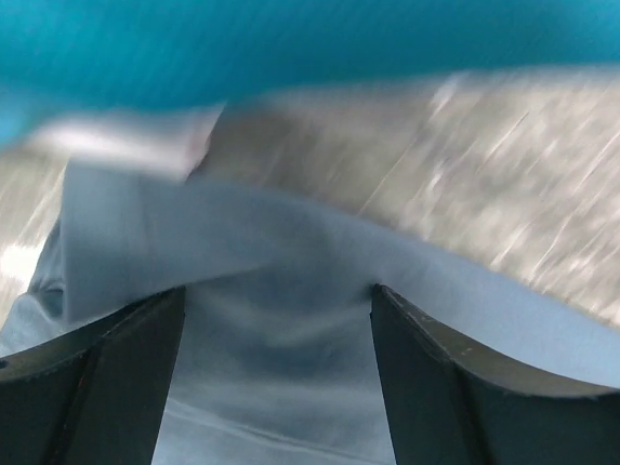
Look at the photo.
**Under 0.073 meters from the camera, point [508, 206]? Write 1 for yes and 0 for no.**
0

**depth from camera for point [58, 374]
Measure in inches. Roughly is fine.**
Roughly 3 inches

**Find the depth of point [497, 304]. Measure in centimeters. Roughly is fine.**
Roughly 18 centimeters

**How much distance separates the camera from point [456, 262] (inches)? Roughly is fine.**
Roughly 7 inches

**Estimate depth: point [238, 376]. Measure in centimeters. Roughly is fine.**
Roughly 16 centimeters

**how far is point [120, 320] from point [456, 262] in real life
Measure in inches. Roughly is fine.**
Roughly 5 inches

